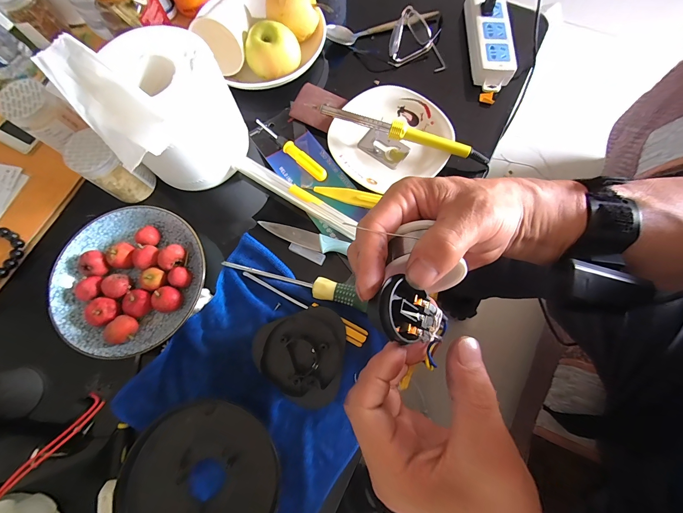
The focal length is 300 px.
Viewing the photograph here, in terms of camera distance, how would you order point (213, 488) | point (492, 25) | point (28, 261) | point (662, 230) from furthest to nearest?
1. point (492, 25)
2. point (28, 261)
3. point (213, 488)
4. point (662, 230)

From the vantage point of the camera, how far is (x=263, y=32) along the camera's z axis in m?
0.40

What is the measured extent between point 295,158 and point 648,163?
0.71 m

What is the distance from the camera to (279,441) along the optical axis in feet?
1.07

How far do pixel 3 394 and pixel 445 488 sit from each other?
55.5 cm

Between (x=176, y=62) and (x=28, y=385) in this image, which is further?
(x=28, y=385)

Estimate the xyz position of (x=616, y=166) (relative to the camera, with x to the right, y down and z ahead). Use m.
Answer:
(0.627, -0.204, 0.680)

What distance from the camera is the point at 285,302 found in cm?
36.9

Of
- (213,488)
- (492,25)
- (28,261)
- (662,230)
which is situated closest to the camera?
(662,230)

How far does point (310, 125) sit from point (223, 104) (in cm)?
11.8

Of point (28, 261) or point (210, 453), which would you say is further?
point (28, 261)

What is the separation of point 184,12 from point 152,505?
672 mm

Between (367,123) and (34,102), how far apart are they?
1.321 feet

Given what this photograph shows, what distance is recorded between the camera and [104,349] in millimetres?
333

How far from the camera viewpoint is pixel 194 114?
1.104 ft

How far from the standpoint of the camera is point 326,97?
0.44 meters

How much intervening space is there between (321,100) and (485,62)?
245mm

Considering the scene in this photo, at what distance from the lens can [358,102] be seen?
462mm

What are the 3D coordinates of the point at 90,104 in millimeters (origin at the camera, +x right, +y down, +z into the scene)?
(-258, -156, 306)

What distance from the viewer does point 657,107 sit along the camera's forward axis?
25.42 inches

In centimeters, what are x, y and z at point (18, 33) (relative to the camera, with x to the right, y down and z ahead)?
(-48.1, -33.1, 44.4)

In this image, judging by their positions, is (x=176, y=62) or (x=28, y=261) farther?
(x=28, y=261)

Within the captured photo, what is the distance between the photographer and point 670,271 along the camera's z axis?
0.23 meters
